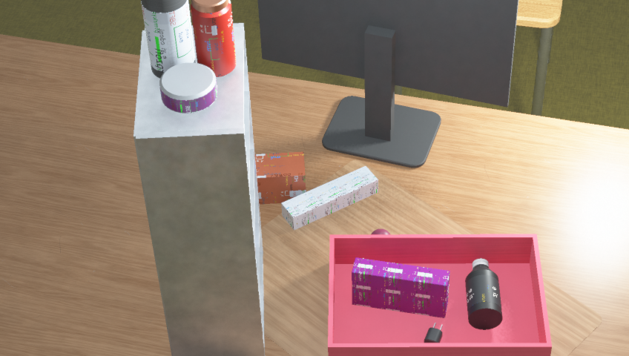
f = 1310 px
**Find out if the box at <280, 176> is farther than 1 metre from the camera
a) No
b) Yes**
b

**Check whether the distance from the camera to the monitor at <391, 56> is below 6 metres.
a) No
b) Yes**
b

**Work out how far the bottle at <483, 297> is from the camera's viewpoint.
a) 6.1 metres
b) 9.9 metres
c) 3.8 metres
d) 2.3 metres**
d

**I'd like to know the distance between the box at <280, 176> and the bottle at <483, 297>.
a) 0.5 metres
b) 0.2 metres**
a

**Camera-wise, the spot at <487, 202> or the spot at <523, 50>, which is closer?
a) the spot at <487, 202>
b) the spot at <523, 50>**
a

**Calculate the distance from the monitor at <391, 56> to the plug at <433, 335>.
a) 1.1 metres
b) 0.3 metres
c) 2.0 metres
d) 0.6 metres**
d

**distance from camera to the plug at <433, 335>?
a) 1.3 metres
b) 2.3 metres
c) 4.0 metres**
b

